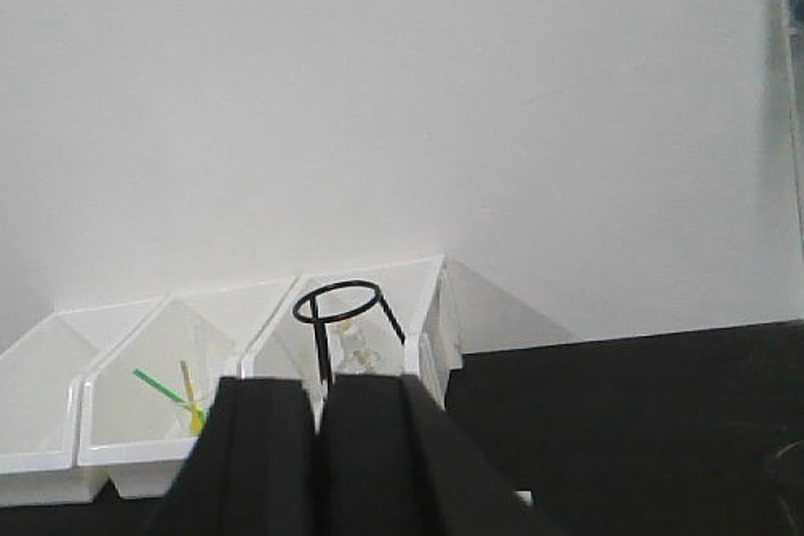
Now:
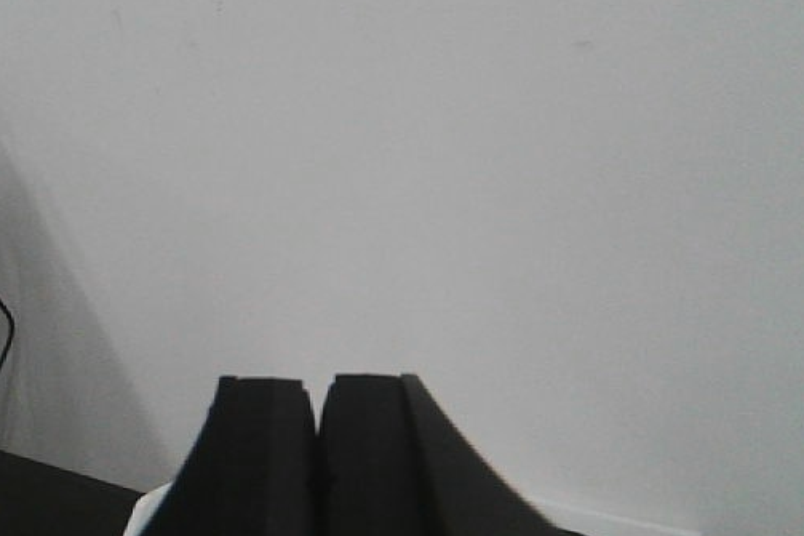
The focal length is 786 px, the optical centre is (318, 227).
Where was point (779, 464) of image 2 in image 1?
[488, 179]
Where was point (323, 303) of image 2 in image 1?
[80, 162]
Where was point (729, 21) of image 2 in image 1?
out of view
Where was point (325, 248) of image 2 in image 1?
[66, 107]
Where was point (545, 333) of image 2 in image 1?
[288, 128]
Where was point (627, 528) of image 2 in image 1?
[390, 271]
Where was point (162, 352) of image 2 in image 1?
out of view
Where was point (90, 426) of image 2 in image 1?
out of view
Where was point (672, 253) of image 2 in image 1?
[372, 25]
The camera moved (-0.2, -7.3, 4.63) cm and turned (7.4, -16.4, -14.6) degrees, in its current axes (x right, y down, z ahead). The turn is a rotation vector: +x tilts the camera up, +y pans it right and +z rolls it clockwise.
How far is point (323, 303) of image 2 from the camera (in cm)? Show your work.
In image 1: (80, 162)
Lens distortion: small
Without the rotation = (80, 162) rotated by (-7.4, 16.4, 14.6) degrees = (321, 237)
Parallax in y = 237 - 303 = -66 px
Pixels from centre = 237 - 227 = 10 px
Depth = (focal length × move down - pixels from centre × move ahead) / parallax = (786 × (-7.3) - 10 × 4.63) / (-66) = (-5737.8 - 46.3) / (-66) = -5784.1 / (-66) = 87.6 cm
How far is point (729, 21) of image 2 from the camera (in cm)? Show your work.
In image 1: out of view, so can't triangulate
Depth ≈ 62.0 cm
